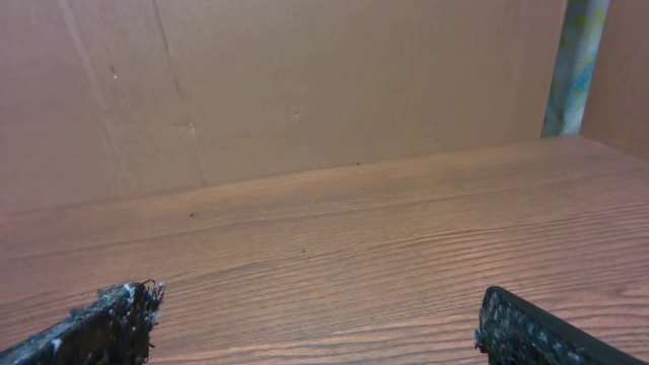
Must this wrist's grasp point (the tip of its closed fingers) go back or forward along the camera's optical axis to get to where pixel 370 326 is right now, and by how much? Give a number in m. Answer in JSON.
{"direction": "forward", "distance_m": 0.207}

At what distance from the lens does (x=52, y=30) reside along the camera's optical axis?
20.39 inches

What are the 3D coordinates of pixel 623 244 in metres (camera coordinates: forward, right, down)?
(0.355, 0.328, 0.070)

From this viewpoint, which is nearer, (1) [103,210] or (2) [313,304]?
(2) [313,304]

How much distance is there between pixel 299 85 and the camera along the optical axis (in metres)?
0.579

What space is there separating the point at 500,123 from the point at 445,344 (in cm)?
49.4

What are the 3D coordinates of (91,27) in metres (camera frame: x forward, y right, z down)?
(0.520, -0.367, -0.244)

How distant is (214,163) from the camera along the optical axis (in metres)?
0.625

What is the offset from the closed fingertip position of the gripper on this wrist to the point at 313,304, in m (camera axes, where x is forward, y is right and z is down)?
(0.239, -0.008, 0.091)

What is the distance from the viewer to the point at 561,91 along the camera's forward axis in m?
0.615

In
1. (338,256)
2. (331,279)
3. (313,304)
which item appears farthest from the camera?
(338,256)

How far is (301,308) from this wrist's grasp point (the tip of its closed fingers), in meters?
0.256

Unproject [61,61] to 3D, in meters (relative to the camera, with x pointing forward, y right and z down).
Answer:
(0.536, -0.428, -0.197)

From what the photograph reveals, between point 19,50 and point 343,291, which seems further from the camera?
point 19,50

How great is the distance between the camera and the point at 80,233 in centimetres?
52.7

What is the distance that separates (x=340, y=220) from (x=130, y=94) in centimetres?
42.3

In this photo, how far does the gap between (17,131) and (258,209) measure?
17.99 inches

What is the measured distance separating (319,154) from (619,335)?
1.556 ft

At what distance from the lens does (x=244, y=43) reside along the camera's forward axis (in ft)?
1.788

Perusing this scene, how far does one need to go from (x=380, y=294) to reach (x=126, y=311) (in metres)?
0.291

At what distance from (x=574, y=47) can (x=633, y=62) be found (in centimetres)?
9.2

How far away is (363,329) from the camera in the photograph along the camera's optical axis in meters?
0.301

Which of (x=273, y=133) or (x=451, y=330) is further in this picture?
(x=273, y=133)

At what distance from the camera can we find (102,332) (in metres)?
0.070

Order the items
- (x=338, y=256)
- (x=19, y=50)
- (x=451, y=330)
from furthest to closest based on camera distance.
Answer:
1. (x=19, y=50)
2. (x=338, y=256)
3. (x=451, y=330)

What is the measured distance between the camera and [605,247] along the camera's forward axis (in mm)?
354

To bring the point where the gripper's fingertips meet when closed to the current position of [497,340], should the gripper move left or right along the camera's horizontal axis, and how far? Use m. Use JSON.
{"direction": "right", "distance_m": 0.046}
